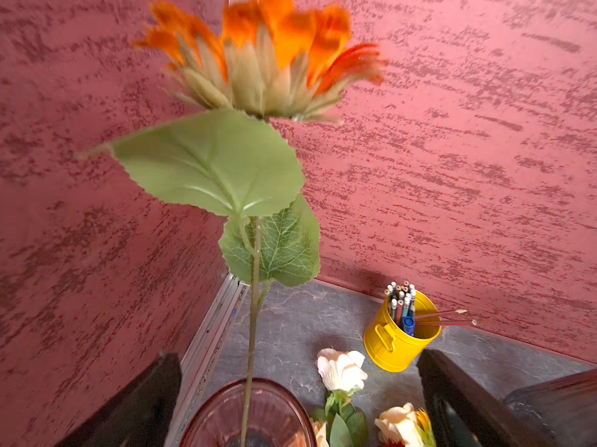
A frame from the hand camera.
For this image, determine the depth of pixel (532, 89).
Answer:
30.8 centimeters.
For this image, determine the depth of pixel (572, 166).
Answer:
34.8 centimeters.
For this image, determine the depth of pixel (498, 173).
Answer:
37.5 centimeters.
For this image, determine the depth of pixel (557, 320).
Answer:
51.7 centimeters.
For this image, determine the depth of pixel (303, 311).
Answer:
51.1 centimeters.
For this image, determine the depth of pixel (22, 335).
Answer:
16.3 centimeters.
